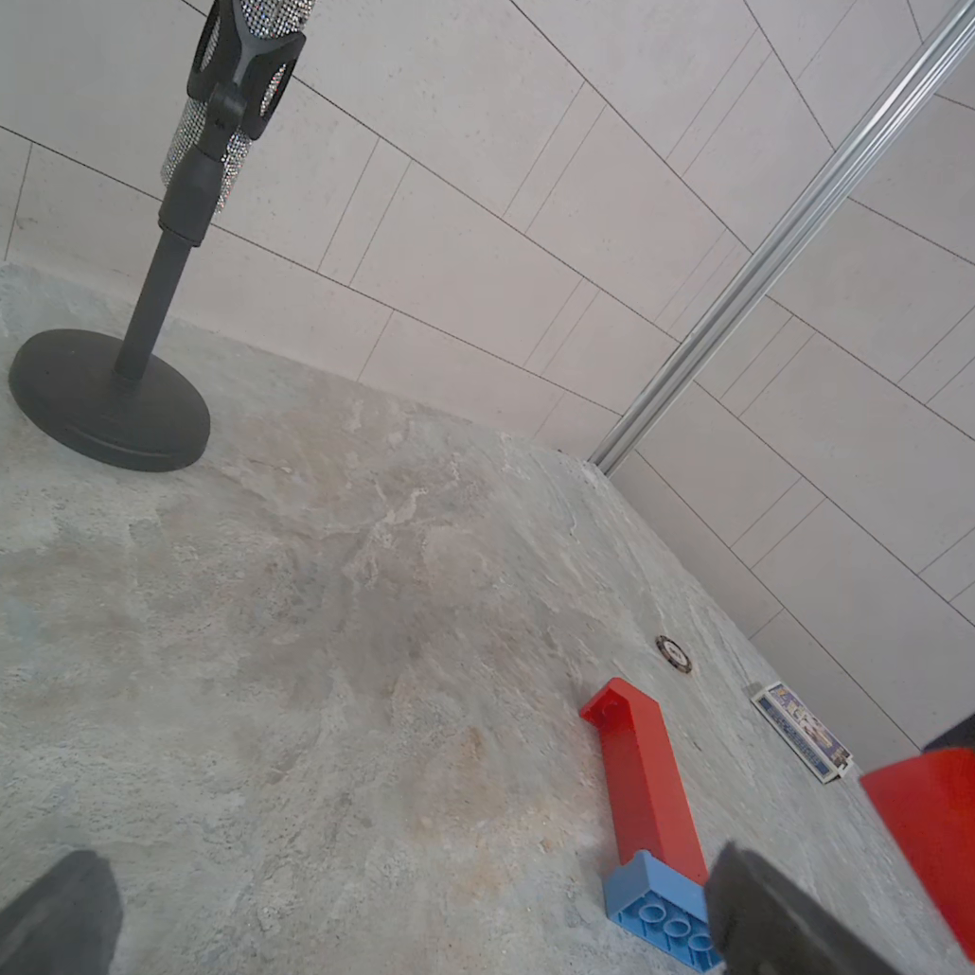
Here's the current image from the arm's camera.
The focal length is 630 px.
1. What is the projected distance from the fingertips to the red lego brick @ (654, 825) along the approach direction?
16.1 centimetres
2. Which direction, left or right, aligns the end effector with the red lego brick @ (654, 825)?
right
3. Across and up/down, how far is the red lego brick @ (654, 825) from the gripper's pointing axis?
12.2 centimetres to the right, 19.7 centimetres down
